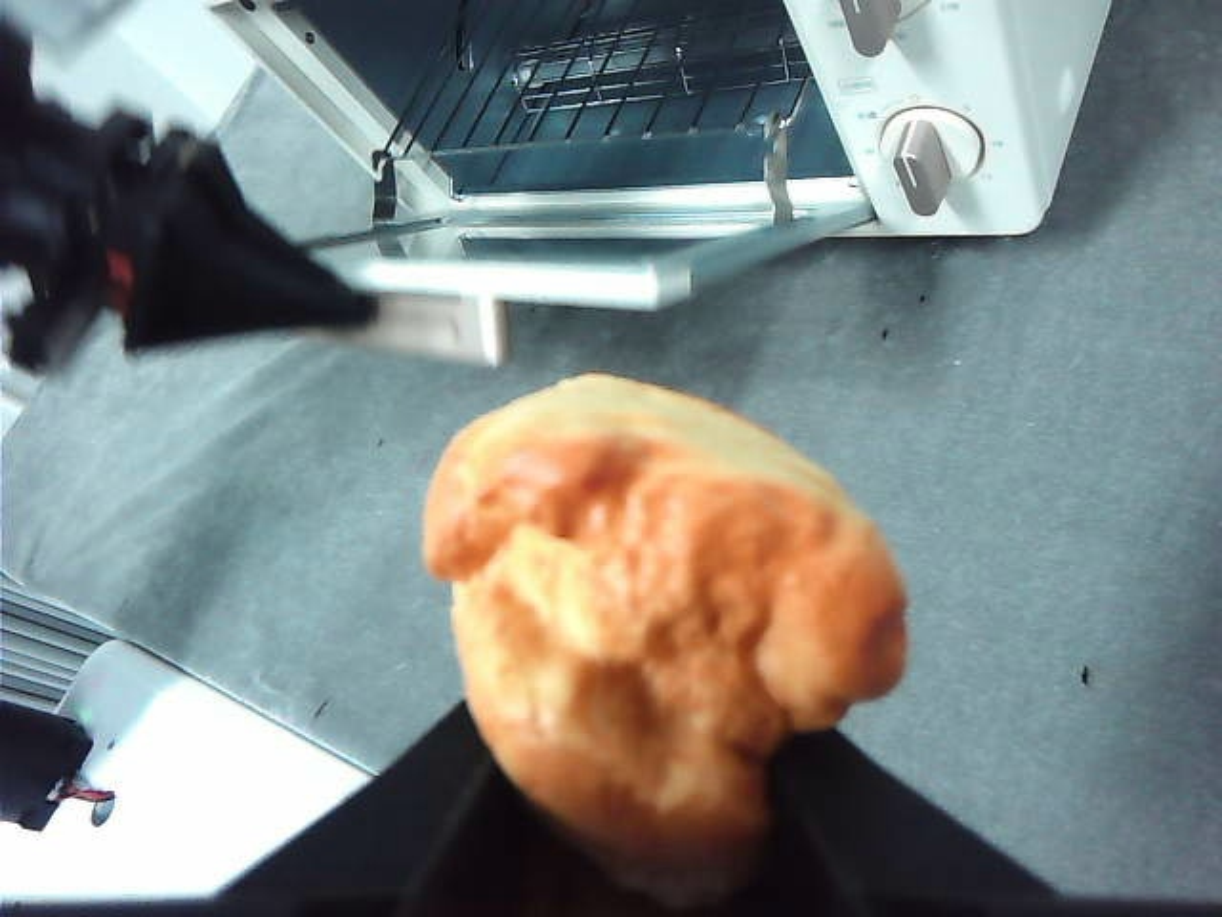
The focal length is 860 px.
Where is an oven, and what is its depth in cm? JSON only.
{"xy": [923, 119], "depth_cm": 30.6}
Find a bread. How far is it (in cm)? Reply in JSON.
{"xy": [676, 597], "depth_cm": 7.8}
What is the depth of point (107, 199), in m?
0.304
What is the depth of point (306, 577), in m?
0.500
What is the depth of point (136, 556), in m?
0.593
